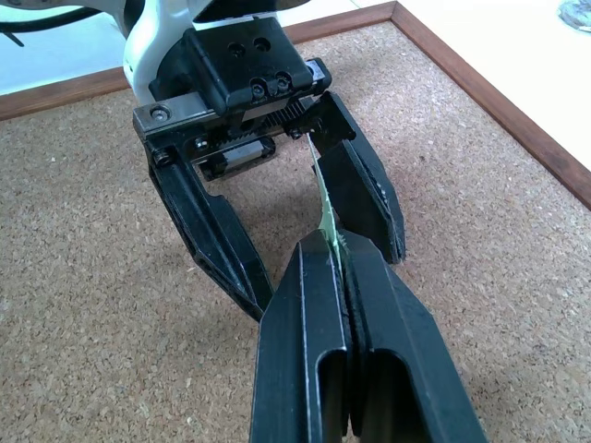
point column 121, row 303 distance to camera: 5.7 in
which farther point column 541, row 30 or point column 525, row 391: Point column 541, row 30
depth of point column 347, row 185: 6.1 in
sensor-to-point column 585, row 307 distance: 5.9 in
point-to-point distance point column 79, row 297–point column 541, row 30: 13.4 in
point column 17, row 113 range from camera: 7.7 in
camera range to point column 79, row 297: 5.7 in
